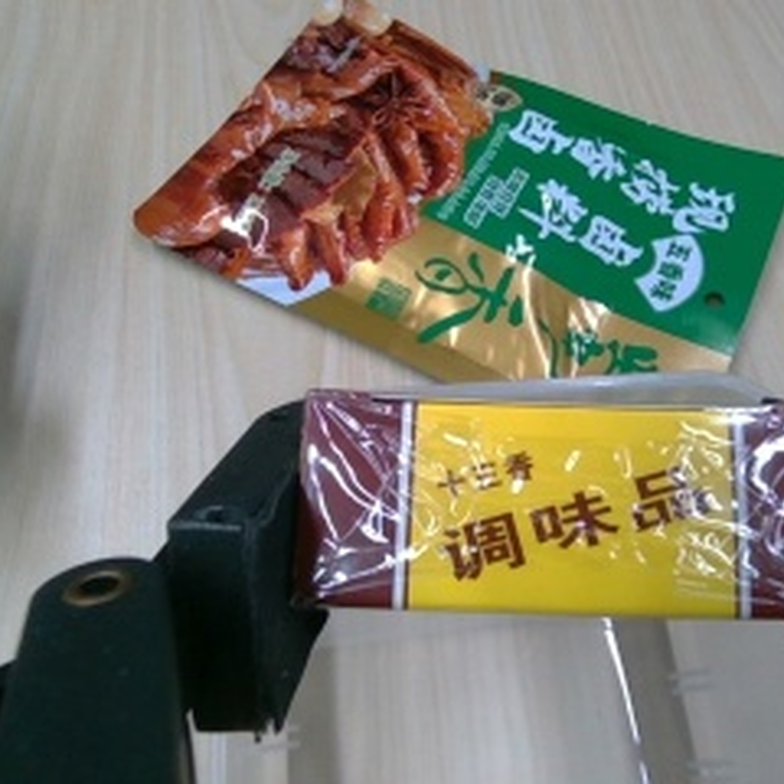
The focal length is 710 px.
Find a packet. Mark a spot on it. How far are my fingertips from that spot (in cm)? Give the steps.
Where the fingertips would meet: pixel (532, 433), depth ≈ 11.2 cm
Packet: pixel (517, 236), depth ≈ 28.3 cm
Ahead = object depth − fingertip depth = 28.3 − 11.2 = 17.1 cm
Right of the fingertips ≈ 0.8 cm
Down from the fingertips ≈ -6.8 cm
Distance = √(ahead² + right² + down²) = √(17.1² + 0.8² + (-6.8)²) = 18.4 cm
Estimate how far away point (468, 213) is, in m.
0.284
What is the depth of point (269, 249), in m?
0.271
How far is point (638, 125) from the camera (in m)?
0.323
